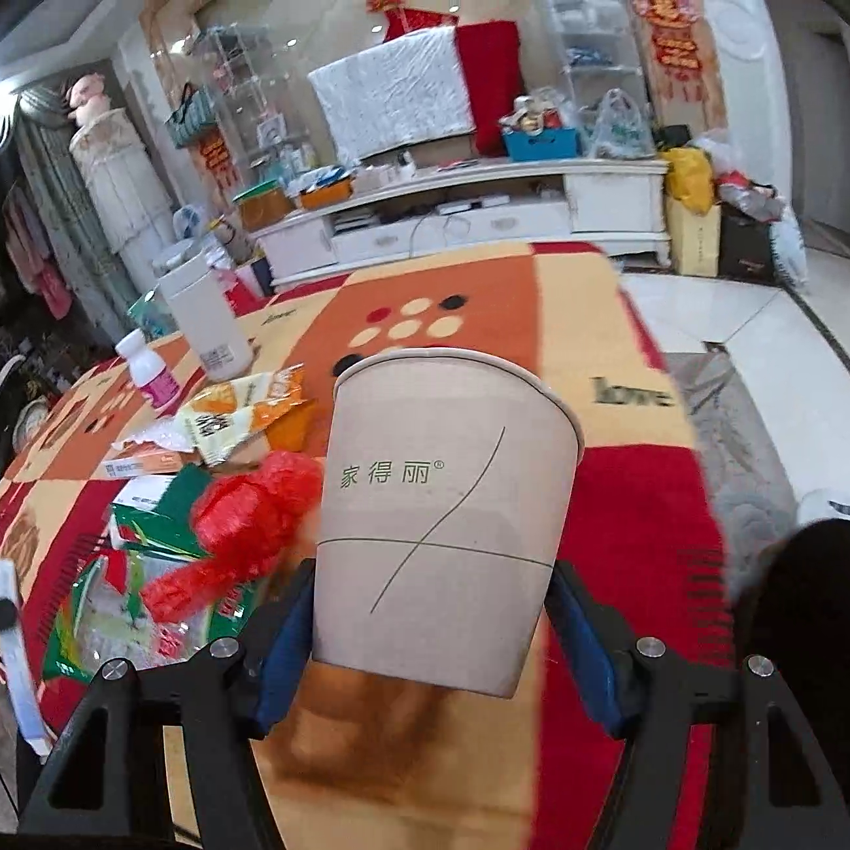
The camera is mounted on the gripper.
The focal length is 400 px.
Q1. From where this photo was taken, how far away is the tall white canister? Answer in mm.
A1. About 376 mm

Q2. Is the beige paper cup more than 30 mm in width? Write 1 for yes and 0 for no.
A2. 1

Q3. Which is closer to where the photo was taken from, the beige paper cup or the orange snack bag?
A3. The beige paper cup

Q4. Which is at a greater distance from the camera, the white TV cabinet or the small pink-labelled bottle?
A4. The white TV cabinet

